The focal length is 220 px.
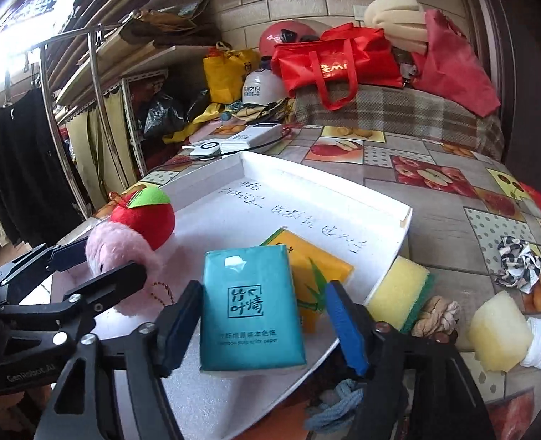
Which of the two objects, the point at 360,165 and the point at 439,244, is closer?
the point at 439,244

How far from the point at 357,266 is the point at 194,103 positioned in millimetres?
937

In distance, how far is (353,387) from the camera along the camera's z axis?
9.2cm

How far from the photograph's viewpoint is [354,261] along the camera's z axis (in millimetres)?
179

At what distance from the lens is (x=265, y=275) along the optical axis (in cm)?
10.5

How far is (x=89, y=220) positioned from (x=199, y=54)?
0.869 metres

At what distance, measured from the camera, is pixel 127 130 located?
829mm

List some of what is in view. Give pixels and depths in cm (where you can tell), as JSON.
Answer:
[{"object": "yellow pack", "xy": [312, 266], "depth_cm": 14.3}, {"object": "yellow sponge", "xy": [398, 288], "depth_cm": 10.0}, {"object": "teal tissue pack", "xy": [250, 306], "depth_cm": 9.3}, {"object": "patterned scrunchie", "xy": [516, 263]}, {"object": "desk", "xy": [445, 234], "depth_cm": 19.1}, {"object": "pale foam block", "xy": [495, 331]}]

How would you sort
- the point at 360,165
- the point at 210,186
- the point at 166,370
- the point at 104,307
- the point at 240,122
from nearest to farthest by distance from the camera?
1. the point at 166,370
2. the point at 104,307
3. the point at 210,186
4. the point at 360,165
5. the point at 240,122

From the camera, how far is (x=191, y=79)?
0.964 m

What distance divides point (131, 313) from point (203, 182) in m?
0.206

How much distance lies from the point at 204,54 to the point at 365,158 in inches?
35.16

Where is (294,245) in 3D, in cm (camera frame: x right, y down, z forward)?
(1.8, 1.9, 16.3)

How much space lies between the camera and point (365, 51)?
444 millimetres

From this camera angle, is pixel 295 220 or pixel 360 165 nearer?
pixel 295 220

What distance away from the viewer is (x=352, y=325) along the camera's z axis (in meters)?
0.077

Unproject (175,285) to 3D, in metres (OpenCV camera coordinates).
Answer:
(-0.082, 0.056, 0.173)

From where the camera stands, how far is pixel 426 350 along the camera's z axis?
0.186 ft
